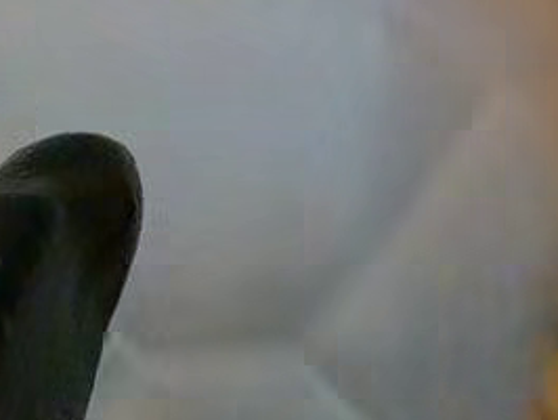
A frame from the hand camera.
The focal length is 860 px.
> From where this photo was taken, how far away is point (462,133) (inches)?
8 in
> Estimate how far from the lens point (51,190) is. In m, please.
0.09 m
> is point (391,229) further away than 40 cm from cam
Nope
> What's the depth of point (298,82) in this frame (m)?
0.21 m
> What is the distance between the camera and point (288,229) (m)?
0.20 m
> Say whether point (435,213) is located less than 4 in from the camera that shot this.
Nope
